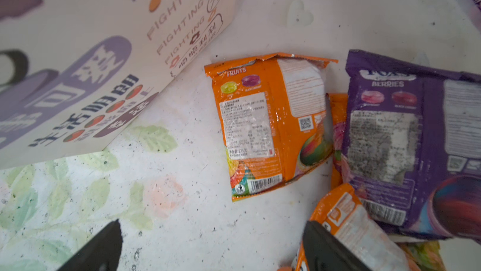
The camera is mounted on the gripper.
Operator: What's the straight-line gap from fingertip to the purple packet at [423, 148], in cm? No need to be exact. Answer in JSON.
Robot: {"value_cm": 20}
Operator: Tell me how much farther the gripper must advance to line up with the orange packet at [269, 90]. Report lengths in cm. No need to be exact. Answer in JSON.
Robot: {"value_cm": 12}
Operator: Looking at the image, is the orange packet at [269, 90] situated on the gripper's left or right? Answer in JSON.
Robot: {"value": "right"}
